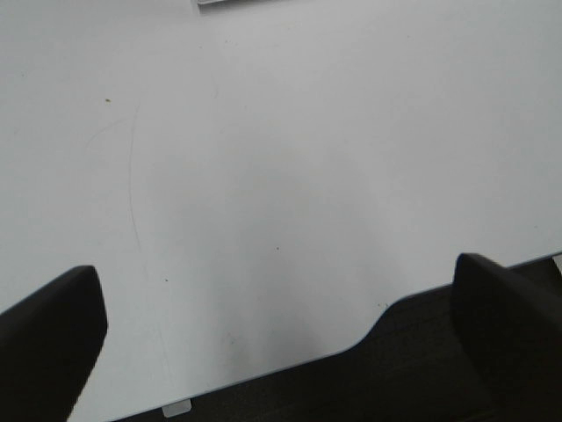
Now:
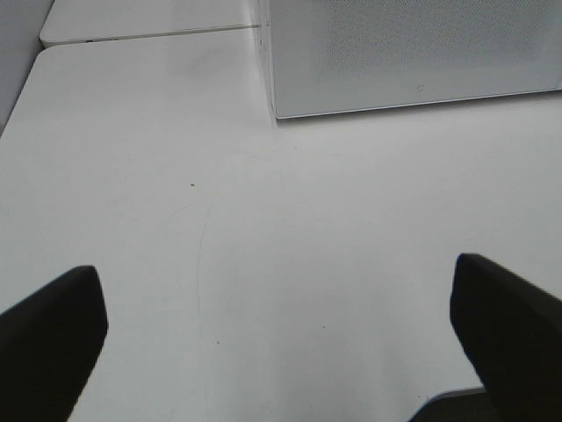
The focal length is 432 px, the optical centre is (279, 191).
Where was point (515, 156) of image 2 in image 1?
[469, 30]
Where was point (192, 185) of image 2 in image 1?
[108, 100]
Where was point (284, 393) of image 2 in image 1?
[243, 320]
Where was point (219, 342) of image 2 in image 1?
[167, 278]
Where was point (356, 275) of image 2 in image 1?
[307, 187]
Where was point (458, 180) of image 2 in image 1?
[410, 65]
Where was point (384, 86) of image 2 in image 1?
out of view
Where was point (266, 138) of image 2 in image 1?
[189, 31]
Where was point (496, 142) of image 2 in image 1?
[449, 15]
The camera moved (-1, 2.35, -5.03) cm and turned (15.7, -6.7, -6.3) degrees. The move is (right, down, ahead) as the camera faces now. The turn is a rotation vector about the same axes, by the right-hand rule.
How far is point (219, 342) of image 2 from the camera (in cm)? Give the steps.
Same point in image 1: (167, 278)
Lens distortion: small
Corrected for the turn = (167, 278) rotated by (-15.7, 6.7, 6.3) degrees = (196, 396)
Shift in y = 396 - 342 = 54 px
Pixels from centre = 396 - 191 = 205 px
Depth = (focal length * move down - pixels from centre * move ahead) / shift = (432 * 2.35 - 205 * (-5.03)) / 54 = (1015.2 - (-1031.15)) / 54 = 2046.35 / 54 = 37.9 cm
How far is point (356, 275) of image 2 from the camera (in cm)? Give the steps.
Same point in image 1: (307, 187)
Lens distortion: small
Corrected for the turn = (307, 187) rotated by (-15.7, 6.7, 6.3) degrees = (354, 315)
Shift in y = 315 - 275 = 40 px
Pixels from centre = 315 - 191 = 124 px
Depth = (focal length * move down - pixels from centre * move ahead) / shift = (432 * 2.35 - 124 * (-5.03)) / 40 = (1015.2 - (-623.72)) / 40 = 1638.92 / 40 = 41.0 cm
